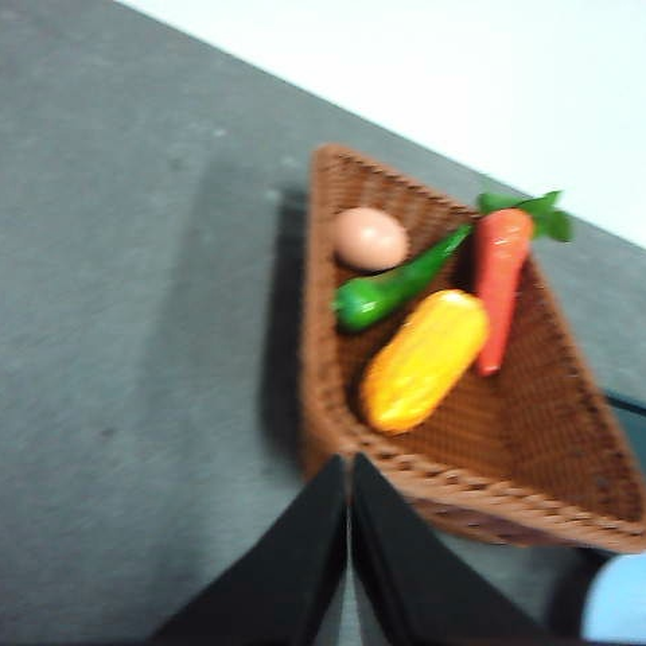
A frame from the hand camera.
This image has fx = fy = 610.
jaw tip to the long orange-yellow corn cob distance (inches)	8
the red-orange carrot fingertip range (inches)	14
